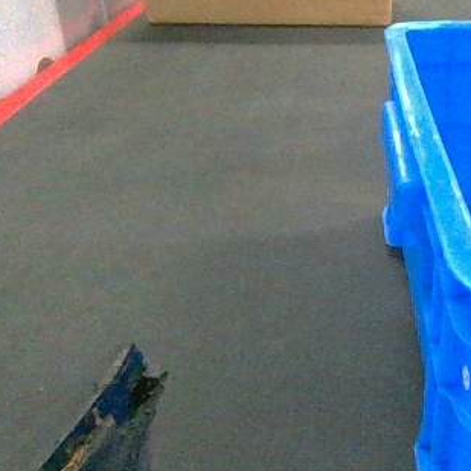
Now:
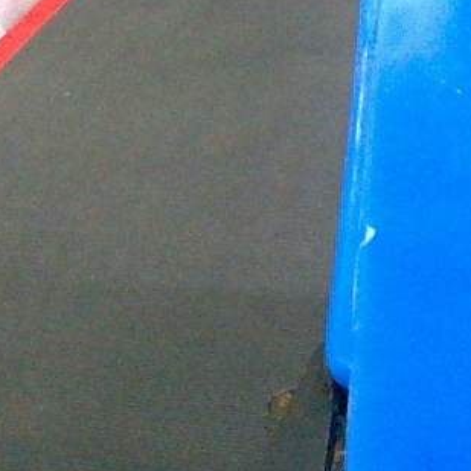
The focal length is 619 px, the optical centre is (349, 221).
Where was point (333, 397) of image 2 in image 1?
on the gripper
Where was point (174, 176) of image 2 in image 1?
[126, 283]
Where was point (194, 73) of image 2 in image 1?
[136, 192]
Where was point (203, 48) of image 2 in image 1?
[143, 170]
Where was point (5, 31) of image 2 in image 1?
out of view
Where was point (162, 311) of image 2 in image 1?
hidden
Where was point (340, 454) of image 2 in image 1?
on the gripper
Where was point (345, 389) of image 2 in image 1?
on the gripper
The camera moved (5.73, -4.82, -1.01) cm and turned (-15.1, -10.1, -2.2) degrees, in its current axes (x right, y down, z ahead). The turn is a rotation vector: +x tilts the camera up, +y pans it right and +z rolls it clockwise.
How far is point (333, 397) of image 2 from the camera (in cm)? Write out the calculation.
Same point in image 1: it moves with the camera, so can't triangulate
Estimated depth ≈ 7.4 cm
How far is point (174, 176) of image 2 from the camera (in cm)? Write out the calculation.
Same point in image 1: (126, 283)
Lens distortion: small
Corrected for the turn = (126, 283) rotated by (15.1, 10.1, 2.2) degrees = (243, 113)
Parallax in x = 243 − 174 = 69 px
Pixels from centre = 243 − 349 = -106 px
Depth = (focal length × move right − pixels from centre × move ahead) ÷ parallax = (619 × 5.73 − (-106) × (-1.01)) ÷ 69 = (3546.87 − 107.06) ÷ 69 = 3439.81 ÷ 69 = 49.9 cm
